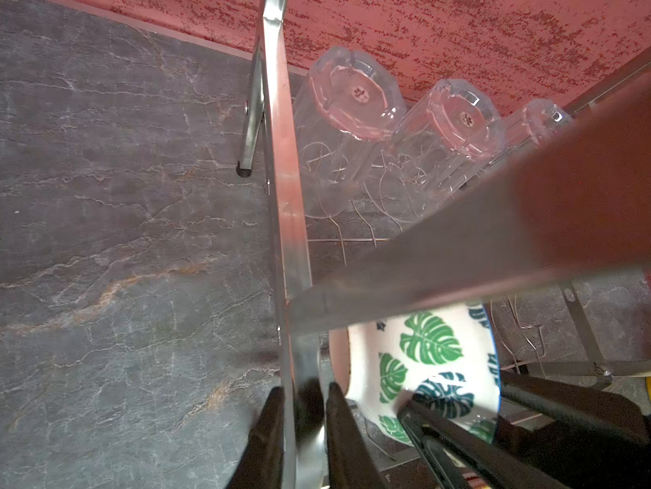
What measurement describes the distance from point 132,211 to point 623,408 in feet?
1.060

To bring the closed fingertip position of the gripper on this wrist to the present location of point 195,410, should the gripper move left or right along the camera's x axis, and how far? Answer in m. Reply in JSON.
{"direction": "left", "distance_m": 0.092}

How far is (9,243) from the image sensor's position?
18.8cm

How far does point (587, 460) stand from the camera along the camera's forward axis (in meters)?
0.125

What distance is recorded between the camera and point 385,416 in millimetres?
141

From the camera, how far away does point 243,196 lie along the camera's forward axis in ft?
0.902

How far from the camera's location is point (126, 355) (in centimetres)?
19.7

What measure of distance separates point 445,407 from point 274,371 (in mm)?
148

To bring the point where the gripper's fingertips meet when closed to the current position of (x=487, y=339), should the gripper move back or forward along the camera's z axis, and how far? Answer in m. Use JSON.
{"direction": "forward", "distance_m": 0.033}

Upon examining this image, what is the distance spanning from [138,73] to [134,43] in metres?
0.038

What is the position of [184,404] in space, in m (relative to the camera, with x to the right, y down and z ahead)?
(-0.108, 0.114, 0.203)

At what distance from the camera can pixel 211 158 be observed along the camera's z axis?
0.273 meters

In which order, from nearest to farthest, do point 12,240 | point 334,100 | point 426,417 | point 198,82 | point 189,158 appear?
1. point 426,417
2. point 334,100
3. point 12,240
4. point 189,158
5. point 198,82

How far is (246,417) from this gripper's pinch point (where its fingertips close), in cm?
15.6

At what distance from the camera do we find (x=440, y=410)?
0.130m

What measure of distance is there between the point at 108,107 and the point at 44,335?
0.195m

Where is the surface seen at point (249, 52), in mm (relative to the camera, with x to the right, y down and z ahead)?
(-97, -226, 338)

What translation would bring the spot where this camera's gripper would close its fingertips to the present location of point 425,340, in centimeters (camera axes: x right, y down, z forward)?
(5.4, -0.9, 3.8)

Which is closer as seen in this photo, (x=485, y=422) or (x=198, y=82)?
(x=485, y=422)

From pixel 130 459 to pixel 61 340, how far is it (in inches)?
3.63

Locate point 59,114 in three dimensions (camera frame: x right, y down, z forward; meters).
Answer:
(-0.239, -0.109, 0.228)

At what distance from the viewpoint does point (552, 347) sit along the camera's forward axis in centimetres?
38.1

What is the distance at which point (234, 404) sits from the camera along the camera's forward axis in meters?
0.216

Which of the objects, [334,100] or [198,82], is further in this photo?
[198,82]

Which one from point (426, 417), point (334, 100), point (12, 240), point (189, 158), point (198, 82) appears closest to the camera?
point (426, 417)

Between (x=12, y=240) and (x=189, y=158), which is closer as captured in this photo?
(x=12, y=240)

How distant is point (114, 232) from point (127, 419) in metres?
0.134
